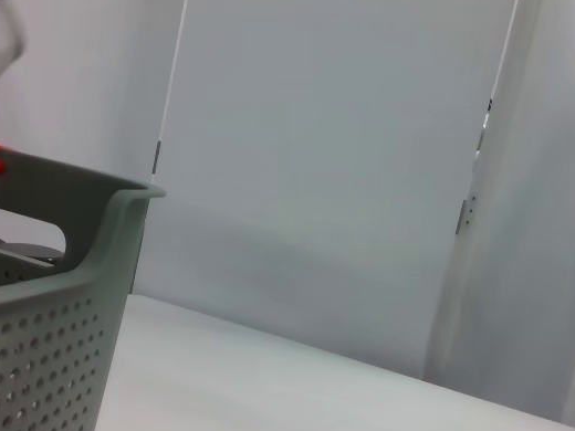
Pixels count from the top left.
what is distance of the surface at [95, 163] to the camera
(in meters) 0.752 meters
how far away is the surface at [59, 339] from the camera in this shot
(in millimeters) 291 millimeters
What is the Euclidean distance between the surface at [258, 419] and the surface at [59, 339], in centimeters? 30.6 centimeters
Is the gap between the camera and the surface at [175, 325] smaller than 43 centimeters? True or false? false
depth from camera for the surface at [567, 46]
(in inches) 32.7 inches
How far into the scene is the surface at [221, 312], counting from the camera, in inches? 34.1 inches
